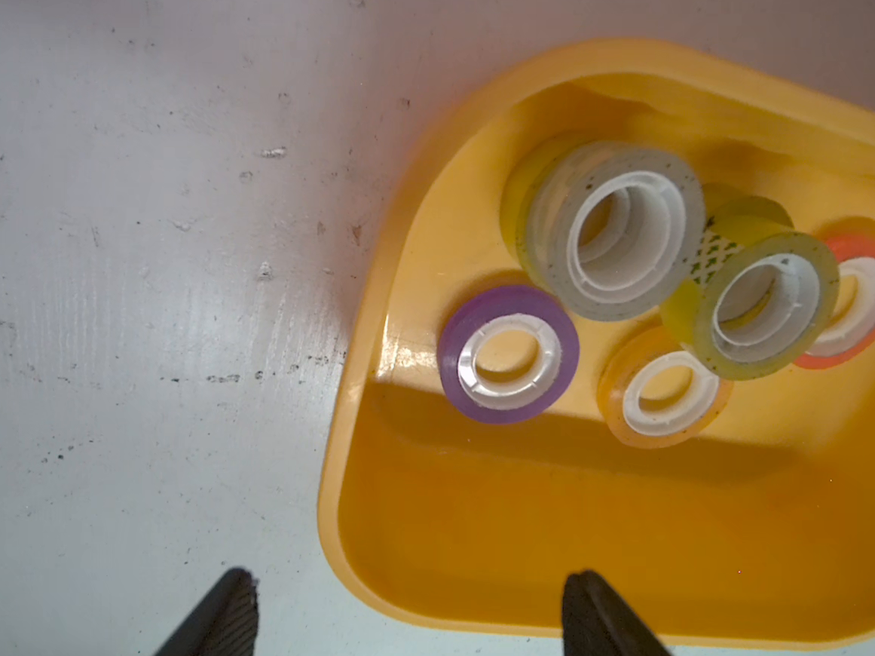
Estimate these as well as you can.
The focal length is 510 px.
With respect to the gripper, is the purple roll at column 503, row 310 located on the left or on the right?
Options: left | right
right
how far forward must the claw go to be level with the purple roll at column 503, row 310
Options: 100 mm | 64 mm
100 mm
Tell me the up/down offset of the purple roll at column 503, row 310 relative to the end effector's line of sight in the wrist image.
Up by 8 mm
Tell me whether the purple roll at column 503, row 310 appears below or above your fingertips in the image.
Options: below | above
above
